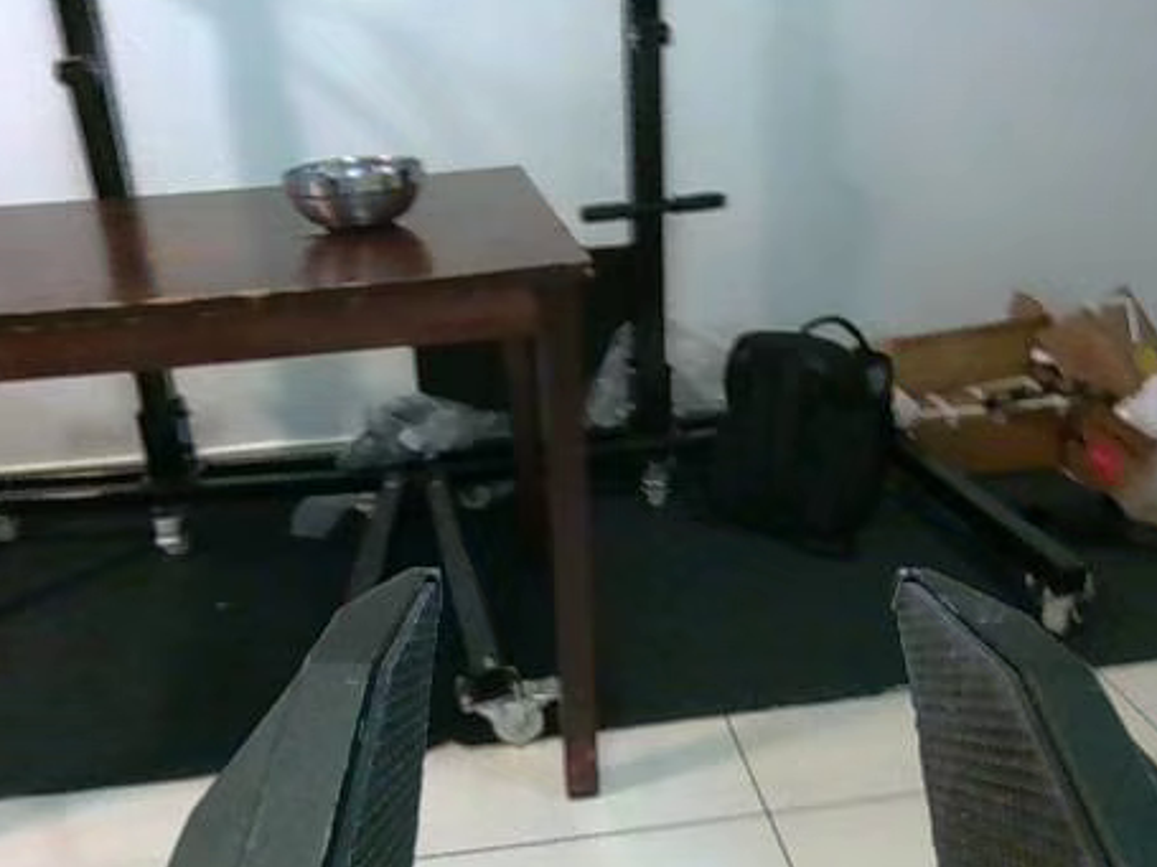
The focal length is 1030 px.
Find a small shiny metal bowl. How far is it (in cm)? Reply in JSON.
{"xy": [352, 191], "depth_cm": 105.3}
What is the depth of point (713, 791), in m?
1.140
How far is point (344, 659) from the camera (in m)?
0.089
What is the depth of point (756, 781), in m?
1.148
